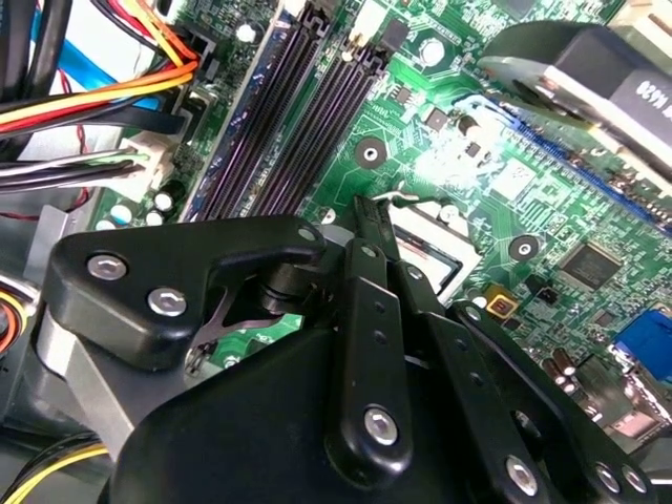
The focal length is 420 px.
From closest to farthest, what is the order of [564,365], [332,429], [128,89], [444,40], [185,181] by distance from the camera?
1. [332,429]
2. [128,89]
3. [444,40]
4. [185,181]
5. [564,365]

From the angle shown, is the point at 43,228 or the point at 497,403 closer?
the point at 497,403

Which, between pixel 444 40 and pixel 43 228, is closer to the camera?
pixel 444 40

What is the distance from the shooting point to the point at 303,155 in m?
0.149

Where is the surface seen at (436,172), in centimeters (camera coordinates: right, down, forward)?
(3.7, -2.9, 15.4)

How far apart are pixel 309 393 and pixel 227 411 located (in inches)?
0.58

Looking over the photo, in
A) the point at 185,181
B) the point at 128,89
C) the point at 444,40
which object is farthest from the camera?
the point at 185,181

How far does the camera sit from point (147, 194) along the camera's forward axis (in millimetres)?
156

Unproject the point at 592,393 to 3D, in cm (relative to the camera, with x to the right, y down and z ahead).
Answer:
(11.5, 6.4, 18.3)

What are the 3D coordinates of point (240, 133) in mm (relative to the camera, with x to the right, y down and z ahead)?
(-32, -40, 143)

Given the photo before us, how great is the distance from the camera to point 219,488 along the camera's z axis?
0.051 meters

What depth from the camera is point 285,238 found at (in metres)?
0.106

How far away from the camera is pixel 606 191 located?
0.477ft

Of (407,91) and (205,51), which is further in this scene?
(407,91)

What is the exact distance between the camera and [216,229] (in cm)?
9.6

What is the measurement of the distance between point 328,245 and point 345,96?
53 mm

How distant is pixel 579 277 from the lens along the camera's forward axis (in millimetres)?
172

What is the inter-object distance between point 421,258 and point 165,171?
99 mm

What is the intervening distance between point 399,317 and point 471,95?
0.078m

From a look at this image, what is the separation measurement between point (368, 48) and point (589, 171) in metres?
0.082

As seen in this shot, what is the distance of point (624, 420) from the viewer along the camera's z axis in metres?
0.168

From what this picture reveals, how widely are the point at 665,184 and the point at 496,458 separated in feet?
0.207

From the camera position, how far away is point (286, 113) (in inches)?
5.58
